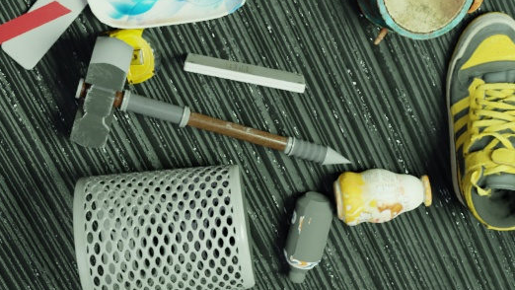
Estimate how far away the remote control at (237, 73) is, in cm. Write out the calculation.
Edge pixels: (184, 61), (306, 85)
Physical size across the view ≈ 13.9 cm
Size in pixels = √((306 - 184)² + (85 - 61)²) = 124 px
Focal length ≈ 910 px
Distance from the camera = focal length × physical size / size in pixels = 910 × 13.9 / 124 = 102.0 cm
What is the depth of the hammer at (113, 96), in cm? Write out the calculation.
Edge pixels: (72, 140), (349, 161)
Physical size across the view ≈ 31.6 cm
Size in pixels = √((349 - 72)² + (161 - 140)²) = 278 px
Distance from the camera = focal length × physical size / size in pixels = 910 × 31.6 / 278 = 103.4 cm
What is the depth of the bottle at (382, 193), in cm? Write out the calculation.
Edge pixels: (335, 201), (431, 190)
Physical size across the view ≈ 11.2 cm
Size in pixels = √((431 - 335)² + (201 - 190)²) = 97 px
Distance from the camera = focal length × physical size / size in pixels = 910 × 11.2 / 97 = 105.1 cm
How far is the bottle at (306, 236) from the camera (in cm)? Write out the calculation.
Edge pixels: (317, 192), (294, 283)
Physical size across the view ≈ 11.2 cm
Size in pixels = √((317 - 294)² + (283 - 192)²) = 94 px
Distance from the camera = focal length × physical size / size in pixels = 910 × 11.2 / 94 = 108.4 cm
